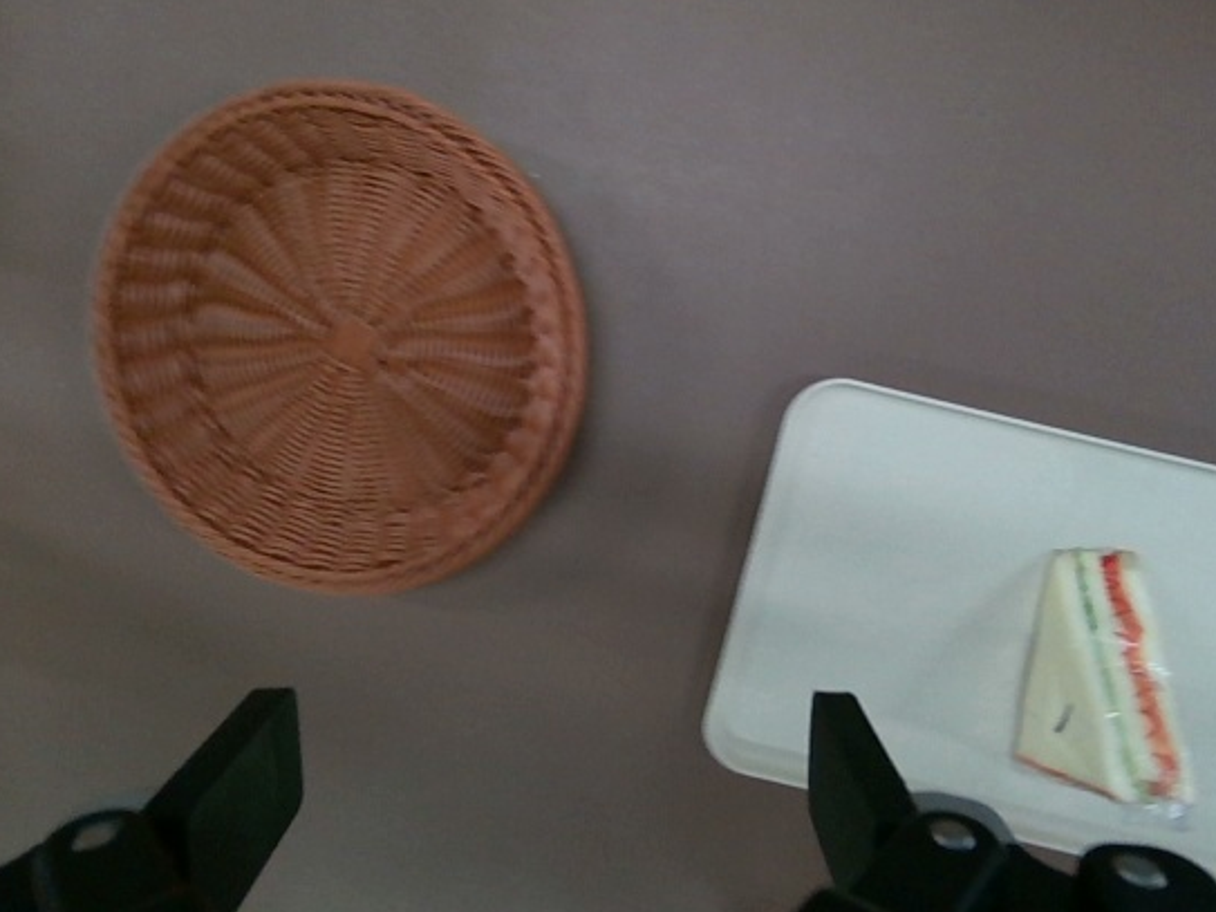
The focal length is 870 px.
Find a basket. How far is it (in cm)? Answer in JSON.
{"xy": [343, 334], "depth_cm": 53.7}
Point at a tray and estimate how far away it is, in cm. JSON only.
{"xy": [887, 570], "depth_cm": 54.3}
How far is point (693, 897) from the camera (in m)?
0.59
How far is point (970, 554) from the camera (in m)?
0.54
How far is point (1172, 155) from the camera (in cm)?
49.5
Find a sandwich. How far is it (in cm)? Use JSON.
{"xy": [1109, 677], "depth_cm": 49.4}
